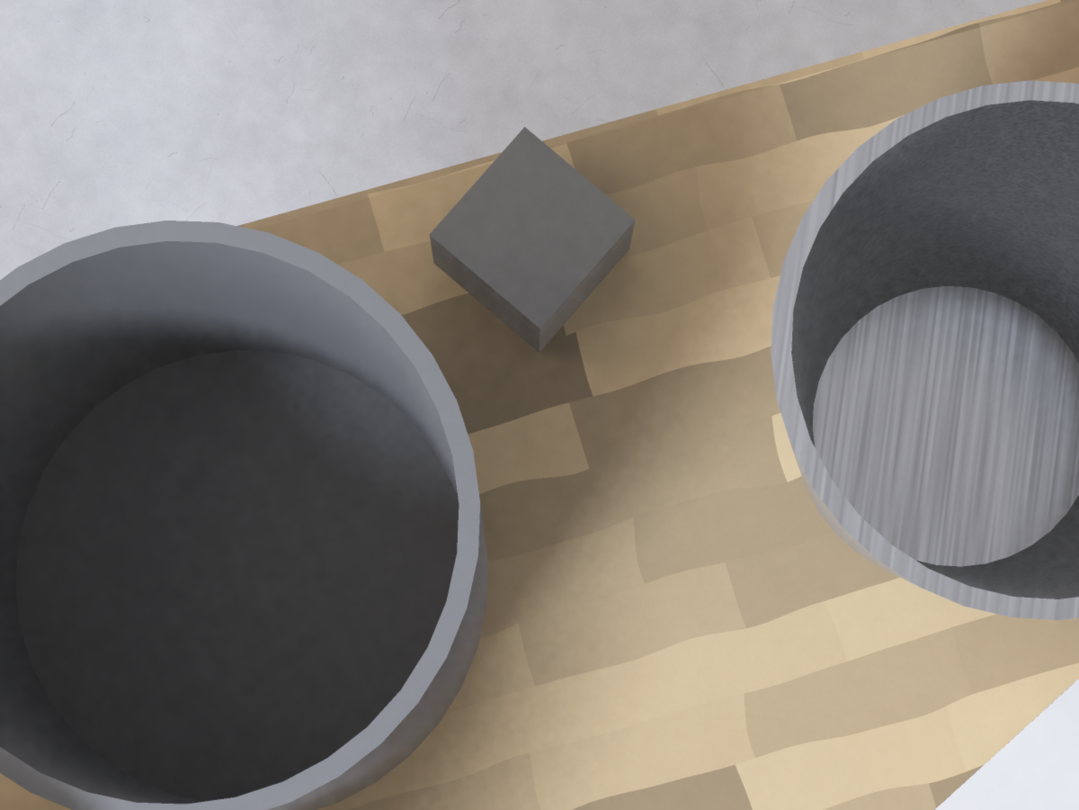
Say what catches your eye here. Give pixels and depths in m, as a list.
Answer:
- cube (531, 239): 0.464 m

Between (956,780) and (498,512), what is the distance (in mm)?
93

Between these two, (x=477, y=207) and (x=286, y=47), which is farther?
(x=286, y=47)

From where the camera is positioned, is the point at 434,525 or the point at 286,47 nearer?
the point at 434,525

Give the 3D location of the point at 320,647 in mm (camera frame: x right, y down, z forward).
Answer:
(-38, 42, 474)

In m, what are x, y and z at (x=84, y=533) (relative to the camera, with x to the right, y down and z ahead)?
(-0.080, 0.022, 0.477)

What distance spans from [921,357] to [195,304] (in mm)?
131

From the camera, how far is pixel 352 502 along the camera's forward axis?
1.568 feet

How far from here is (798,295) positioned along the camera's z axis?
401 millimetres

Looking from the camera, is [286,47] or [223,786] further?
[286,47]

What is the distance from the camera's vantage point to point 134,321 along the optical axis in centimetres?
43.9

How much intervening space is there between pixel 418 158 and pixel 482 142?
0.029 m

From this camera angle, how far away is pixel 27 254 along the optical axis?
1.194 m

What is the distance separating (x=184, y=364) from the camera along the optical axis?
18.95 inches

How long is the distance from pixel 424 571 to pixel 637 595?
38 mm

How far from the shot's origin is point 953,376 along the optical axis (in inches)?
18.98

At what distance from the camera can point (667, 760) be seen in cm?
47.6

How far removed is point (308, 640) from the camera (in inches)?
18.68
